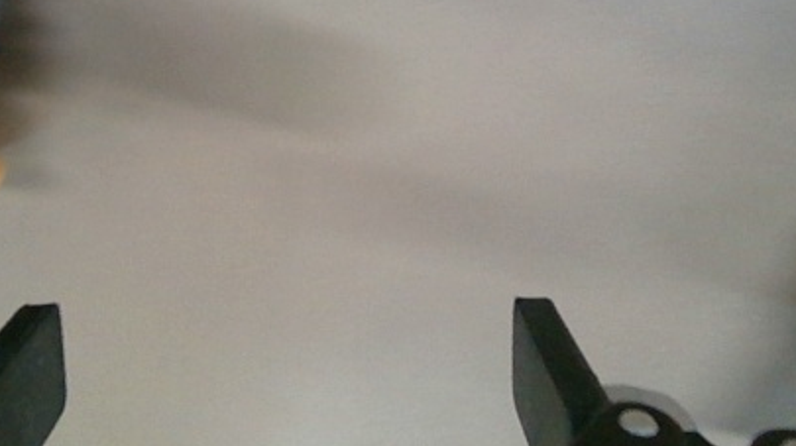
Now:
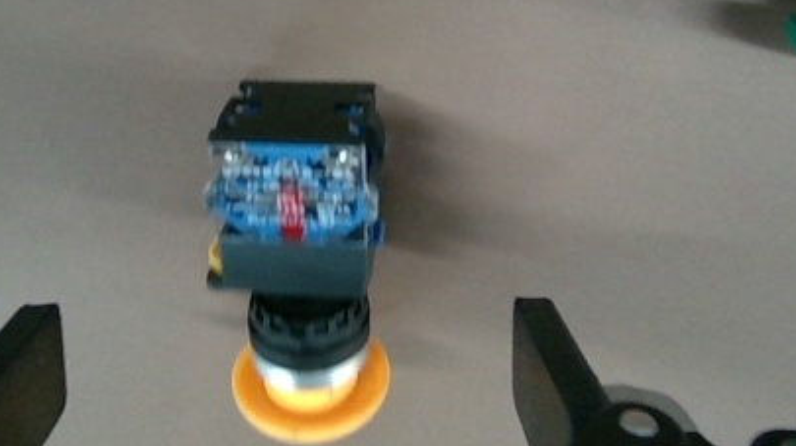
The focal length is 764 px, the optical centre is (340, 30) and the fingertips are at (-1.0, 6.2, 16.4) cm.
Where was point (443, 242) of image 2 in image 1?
[48, 86]
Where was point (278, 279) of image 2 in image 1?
out of view
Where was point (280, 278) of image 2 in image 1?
out of view
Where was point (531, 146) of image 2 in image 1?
[103, 10]
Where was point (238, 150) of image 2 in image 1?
out of view
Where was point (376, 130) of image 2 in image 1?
out of view
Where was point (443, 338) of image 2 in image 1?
[53, 163]
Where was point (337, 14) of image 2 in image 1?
out of view
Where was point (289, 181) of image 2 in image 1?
out of view
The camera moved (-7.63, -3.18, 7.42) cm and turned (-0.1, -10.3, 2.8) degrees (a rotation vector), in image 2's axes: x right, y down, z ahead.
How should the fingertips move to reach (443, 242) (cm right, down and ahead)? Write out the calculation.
Match in image 1: (48, 86)
Lens distortion: small
With the camera's turn undone = (48, 86) rotated by (0.1, 10.3, -2.8) degrees = (200, 92)
Shift in x = 200 - 443 = -243 px
Pixels from centre = 200 - 340 = -140 px
Depth = (focal length * move right - pixels from centre * move ahead) / shift = (764 * (-7.63) - (-140) * 7.42) / (-243) = (-5829.32 - (-1038.8)) / (-243) = -4790.52 / (-243) = 19.7 cm
Right of the camera = (x - centre x) * depth / focal length = (443 - 340) * 19.7 / 764 = 2.7 cm
Down from the camera = (y - centre y) * depth / focal length = (242 - 30) * 19.7 / 764 = 5.5 cm
From the fingertips = (right, down, depth) - fingertips = (2.7, 5.5, 19.7) - (-1.0, 6.2, 16.4) = (3.7, -0.7, 3.3) cm
Between the fingers? no
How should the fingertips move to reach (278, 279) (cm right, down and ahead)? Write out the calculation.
Match in image 1: out of view, so can't triangulate
Depth by eye ~ 16.6 cm
Right of the camera = (x - centre x) * depth / focal length = (278 - 340) * 16.6 / 764 = -1.3 cm
Down from the camera = (y - centre y) * depth / focal length = (279 - 30) * 16.6 / 764 = 5.4 cm
From the fingertips = (right, down, depth) - fingertips = (-1.3, 5.4, 16.6) - (-1.0, 6.2, 16.4) = (-0.3, -0.8, 0.2) cm
Between the fingers? yes
